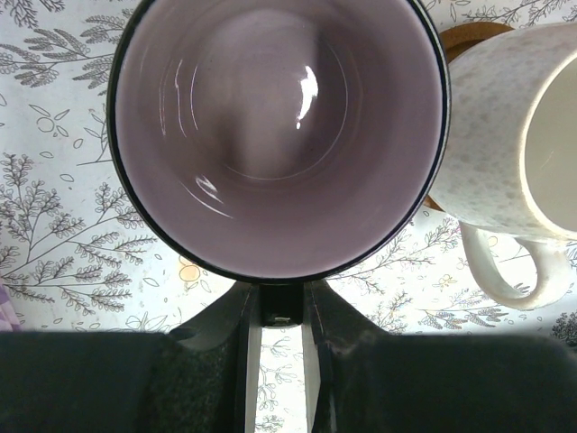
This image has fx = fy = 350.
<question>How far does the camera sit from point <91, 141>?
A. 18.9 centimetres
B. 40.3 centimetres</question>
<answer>A</answer>
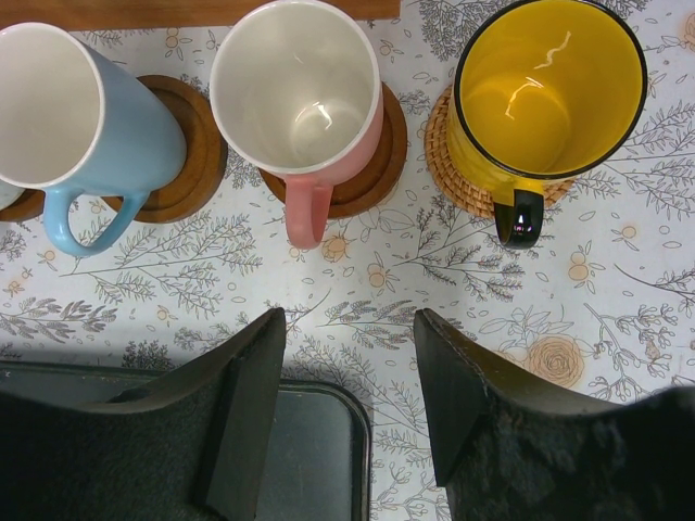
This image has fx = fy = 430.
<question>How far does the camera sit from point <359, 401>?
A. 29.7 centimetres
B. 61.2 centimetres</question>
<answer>A</answer>
